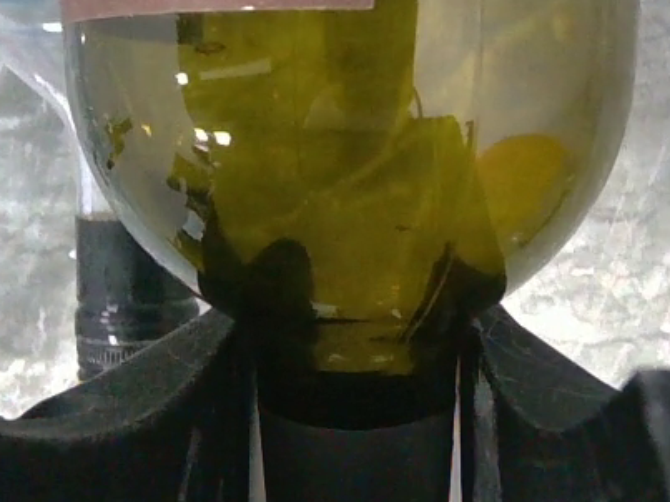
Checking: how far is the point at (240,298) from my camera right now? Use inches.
4.1
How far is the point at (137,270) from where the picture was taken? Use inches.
6.9
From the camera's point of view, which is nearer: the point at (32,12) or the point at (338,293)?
point at (338,293)
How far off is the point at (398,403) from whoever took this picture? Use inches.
4.3
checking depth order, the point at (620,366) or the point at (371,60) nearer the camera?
point at (371,60)
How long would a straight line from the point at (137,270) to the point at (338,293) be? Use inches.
3.5
